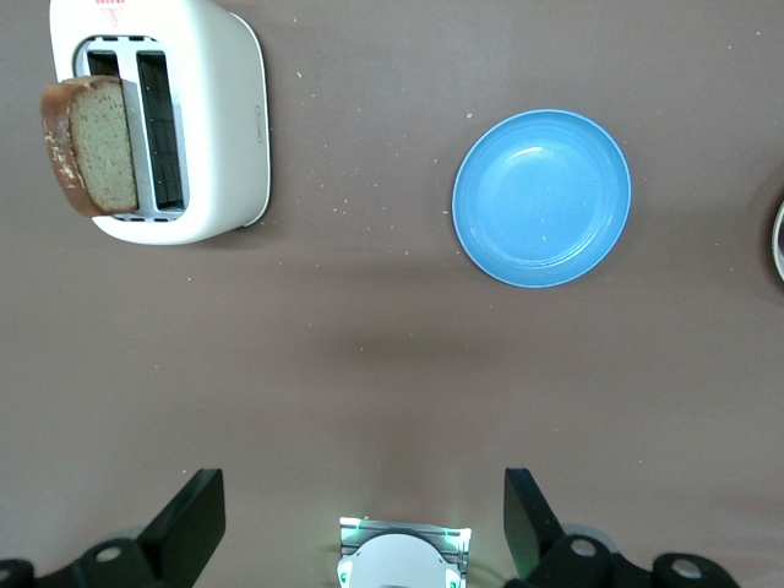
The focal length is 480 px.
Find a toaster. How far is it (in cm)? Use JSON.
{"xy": [186, 58], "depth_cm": 38.3}
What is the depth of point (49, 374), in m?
0.671
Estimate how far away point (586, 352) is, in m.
0.608
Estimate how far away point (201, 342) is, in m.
0.640
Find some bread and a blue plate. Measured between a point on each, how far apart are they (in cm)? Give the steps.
Bread: pixel (82, 109), depth ≈ 34.8 cm
Blue plate: pixel (543, 186), depth ≈ 54.2 cm
Offset across the image ≈ 40.1 cm
Depth offset = 54.2 - 34.8 = 19.4 cm
Straight-line distance = √(offset across the image² + depth offset²) = √(40.1² + 19.4²) = 44.5 cm
